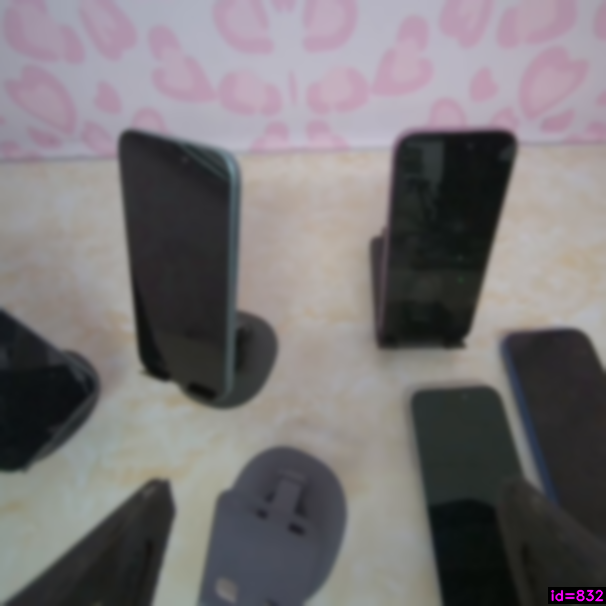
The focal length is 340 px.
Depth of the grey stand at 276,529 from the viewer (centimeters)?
~17.3 cm
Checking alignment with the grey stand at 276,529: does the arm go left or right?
left
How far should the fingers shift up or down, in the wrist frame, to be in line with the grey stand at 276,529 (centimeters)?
8.6 cm down
